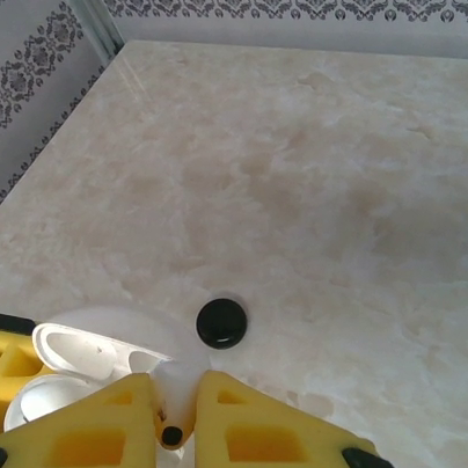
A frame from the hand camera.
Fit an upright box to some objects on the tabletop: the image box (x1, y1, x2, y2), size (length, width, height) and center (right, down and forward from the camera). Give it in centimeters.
1. black round cap: [197, 298, 248, 350]; [4.7, 4.5, 1.9]; [-1.0, 8.7, 44.0] cm

